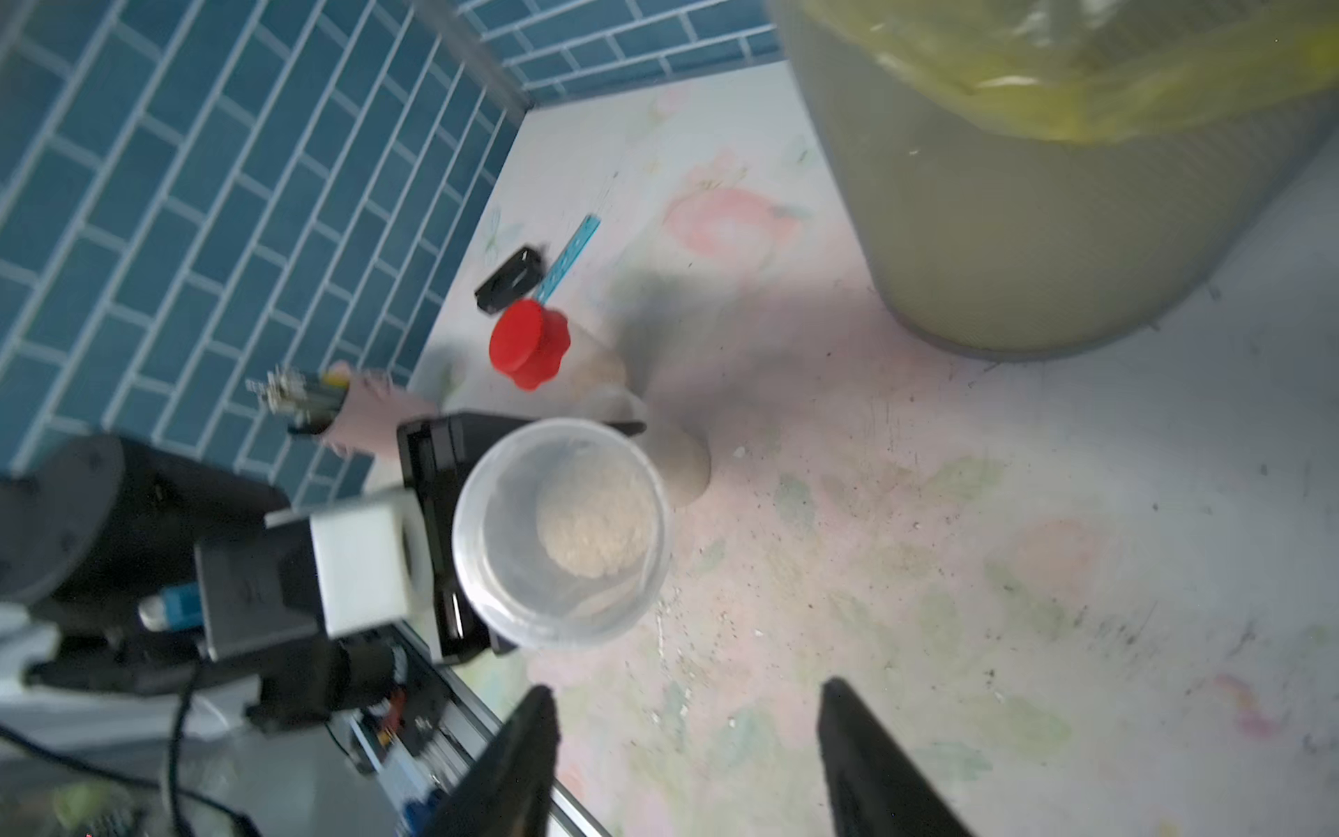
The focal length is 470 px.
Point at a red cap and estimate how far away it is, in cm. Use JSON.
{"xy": [527, 347], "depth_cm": 38.9}
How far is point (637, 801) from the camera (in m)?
0.37
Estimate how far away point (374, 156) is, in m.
0.67
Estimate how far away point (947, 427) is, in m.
0.34
